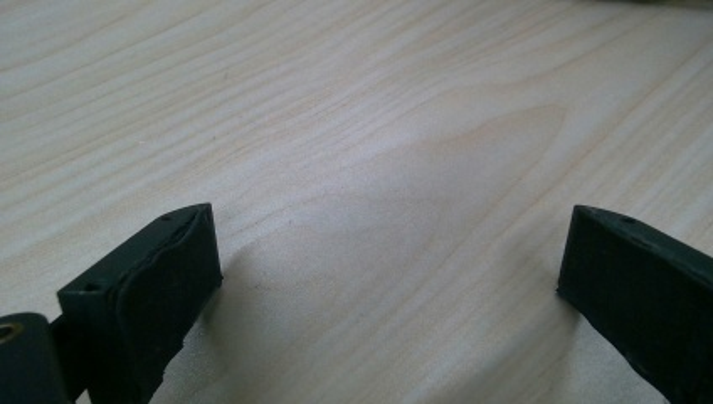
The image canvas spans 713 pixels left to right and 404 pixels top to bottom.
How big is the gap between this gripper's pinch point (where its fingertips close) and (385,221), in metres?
0.009

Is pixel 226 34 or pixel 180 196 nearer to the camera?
pixel 180 196

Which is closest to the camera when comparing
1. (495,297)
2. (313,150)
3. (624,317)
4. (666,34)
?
(624,317)

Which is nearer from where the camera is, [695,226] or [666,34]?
[695,226]

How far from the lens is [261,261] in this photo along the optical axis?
0.100 metres

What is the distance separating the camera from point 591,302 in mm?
78

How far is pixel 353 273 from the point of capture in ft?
0.324

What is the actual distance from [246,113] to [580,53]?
0.405 ft

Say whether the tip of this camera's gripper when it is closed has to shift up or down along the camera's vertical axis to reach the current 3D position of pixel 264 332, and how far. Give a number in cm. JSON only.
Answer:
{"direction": "down", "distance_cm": 2.5}

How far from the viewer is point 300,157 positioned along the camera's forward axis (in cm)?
11.5

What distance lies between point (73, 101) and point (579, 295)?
166 millimetres

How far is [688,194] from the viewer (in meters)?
0.108

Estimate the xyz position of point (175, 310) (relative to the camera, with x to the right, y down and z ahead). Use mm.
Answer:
(-35, 21, 71)

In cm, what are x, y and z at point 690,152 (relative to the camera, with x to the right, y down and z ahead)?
(10.6, -1.6, 11.5)

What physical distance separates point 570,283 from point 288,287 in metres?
0.069

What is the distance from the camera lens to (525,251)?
10.1 cm

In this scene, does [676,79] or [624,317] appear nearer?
[624,317]

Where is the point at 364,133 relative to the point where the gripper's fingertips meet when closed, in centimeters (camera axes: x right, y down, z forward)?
(-0.7, -3.0, 0.5)

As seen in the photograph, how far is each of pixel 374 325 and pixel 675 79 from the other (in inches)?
5.35

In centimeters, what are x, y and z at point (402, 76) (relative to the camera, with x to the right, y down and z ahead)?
(1.7, -4.5, 13.0)

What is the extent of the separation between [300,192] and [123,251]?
0.171 feet

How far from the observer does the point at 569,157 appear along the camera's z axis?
11.4cm

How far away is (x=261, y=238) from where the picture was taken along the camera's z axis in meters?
0.104

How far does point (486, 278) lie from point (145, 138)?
0.114 m

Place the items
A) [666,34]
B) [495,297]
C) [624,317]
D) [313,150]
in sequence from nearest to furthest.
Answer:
[624,317]
[495,297]
[313,150]
[666,34]

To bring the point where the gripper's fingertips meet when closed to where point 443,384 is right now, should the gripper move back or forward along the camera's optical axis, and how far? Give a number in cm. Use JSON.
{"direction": "back", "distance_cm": 2.7}

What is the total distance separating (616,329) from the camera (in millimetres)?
72
